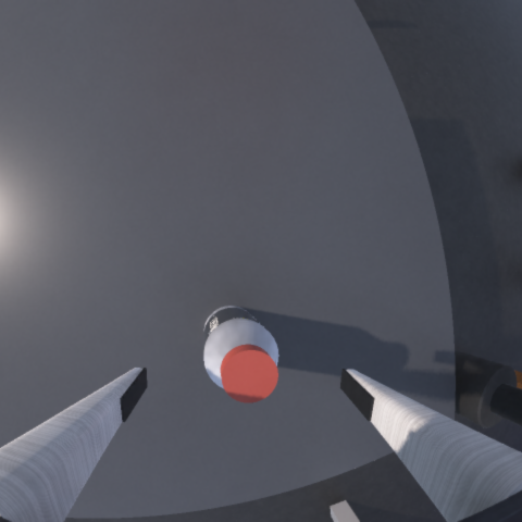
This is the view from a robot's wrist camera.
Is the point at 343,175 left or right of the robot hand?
That's right.
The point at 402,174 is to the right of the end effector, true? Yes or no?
yes
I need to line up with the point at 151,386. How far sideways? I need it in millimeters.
Maybe 81 mm left.
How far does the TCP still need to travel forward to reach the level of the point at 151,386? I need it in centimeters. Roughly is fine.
11 cm.
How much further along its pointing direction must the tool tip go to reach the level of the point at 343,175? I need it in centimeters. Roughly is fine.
About 13 cm.
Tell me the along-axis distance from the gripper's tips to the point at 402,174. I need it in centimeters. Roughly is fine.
Close to 14 cm.
